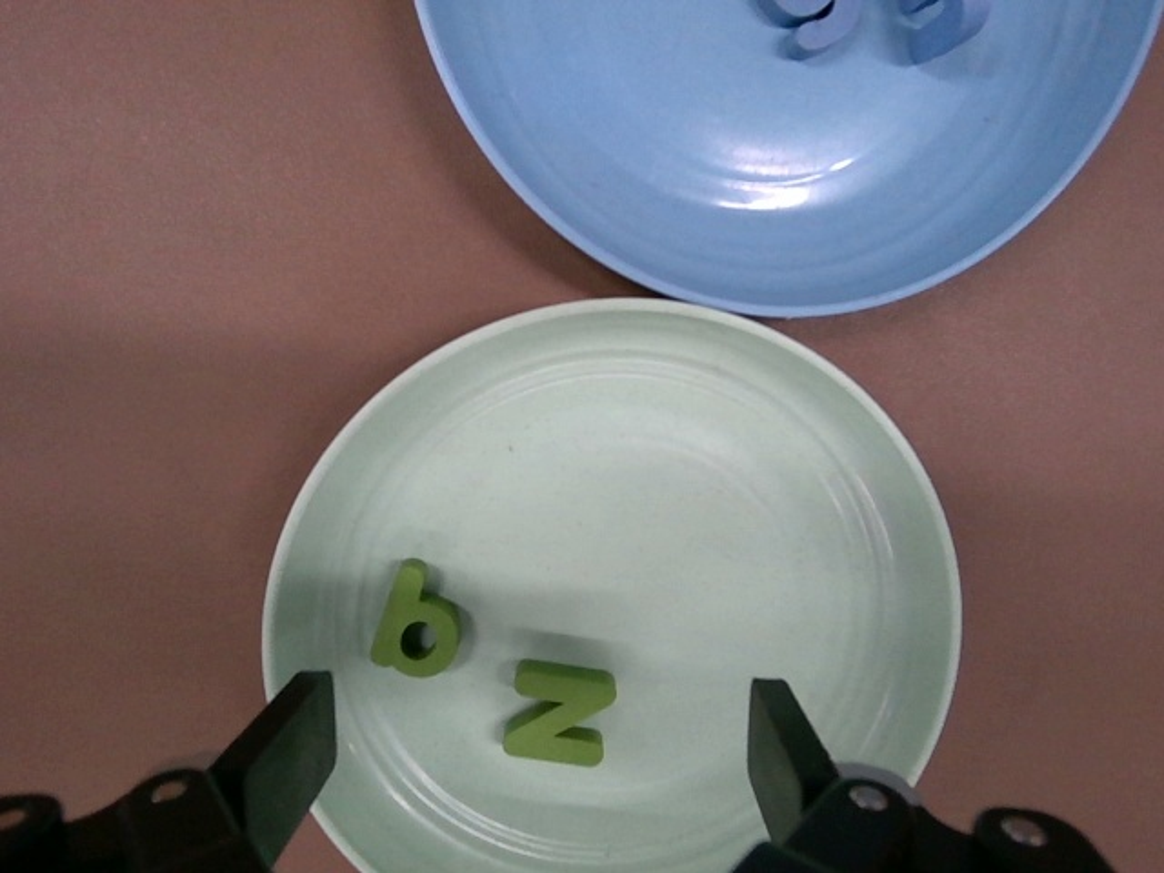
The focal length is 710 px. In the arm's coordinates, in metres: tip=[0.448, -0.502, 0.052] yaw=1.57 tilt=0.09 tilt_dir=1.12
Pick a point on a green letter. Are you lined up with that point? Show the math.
Green letter: pixel (571, 692)
Where the gripper would land: (540, 623)
Error right in the picture: about 0.009 m
Error up in the picture: about -0.019 m
Picture right, in the arm's axes = (cos(yaw), sin(yaw)) = (cos(1.57), sin(1.57)) = (0.001, 1.000)
Picture up, in the arm's axes = (-sin(yaw), cos(yaw)) = (-1.000, 0.001)
Move = error right * picture right + error up * picture up = 0.009 * (0.001, 1.000) + (-0.019) * (-1.000, 0.001) = (0.019, 0.009) m
New position = tip + move = (0.448, -0.502) + (0.019, 0.009) = (0.467, -0.493) m
Distance to move = sqrt(0.019^2 + 0.009^2) = 0.021 m
Lined up (within 0.02 m)? 0.021 >= 0.02, so no
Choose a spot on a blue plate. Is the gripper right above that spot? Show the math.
Blue plate: pixel (733, 173)
Where the gripper would land: (540, 623)
Error right in the picture: about 0.059 m
Error up in the picture: about 0.133 m
Picture right, in the arm's axes = (cos(yaw), sin(yaw)) = (cos(1.57), sin(1.57)) = (0.001, 1.000)
Picture up, in the arm's axes = (-sin(yaw), cos(yaw)) = (-1.000, 0.001)
Move = error right * picture right + error up * picture up = 0.059 * (0.001, 1.000) + 0.133 * (-1.000, 0.001) = (-0.133, 0.059) m
New position = tip + move = (0.448, -0.502) + (-0.133, 0.059) = (0.315, -0.443) m
Distance to move = sqrt((-0.133)^2 + 0.059^2) = 0.145 m
Lined up (within 0.02 m)? 0.145 >= 0.02, so no
